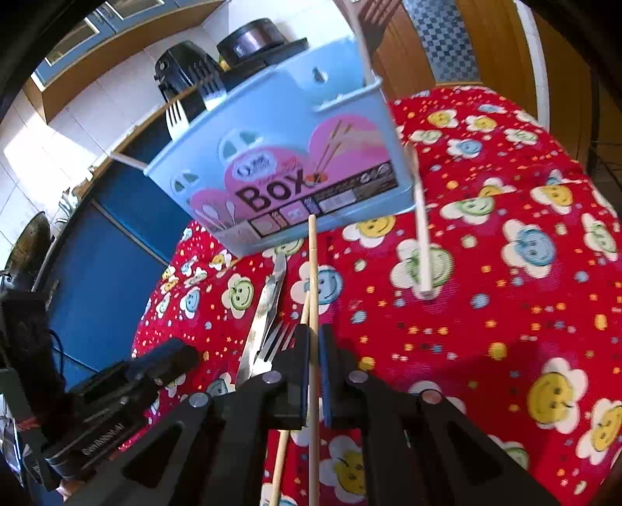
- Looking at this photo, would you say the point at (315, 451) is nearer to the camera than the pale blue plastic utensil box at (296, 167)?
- yes
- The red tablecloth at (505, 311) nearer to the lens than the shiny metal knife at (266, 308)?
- yes
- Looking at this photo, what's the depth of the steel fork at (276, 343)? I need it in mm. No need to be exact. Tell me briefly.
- Around 158 millimeters.
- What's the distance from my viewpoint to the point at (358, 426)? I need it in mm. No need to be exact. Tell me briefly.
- Estimated at 67 millimeters.
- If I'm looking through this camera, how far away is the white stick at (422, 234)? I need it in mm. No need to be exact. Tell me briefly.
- 137 millimeters, roughly.
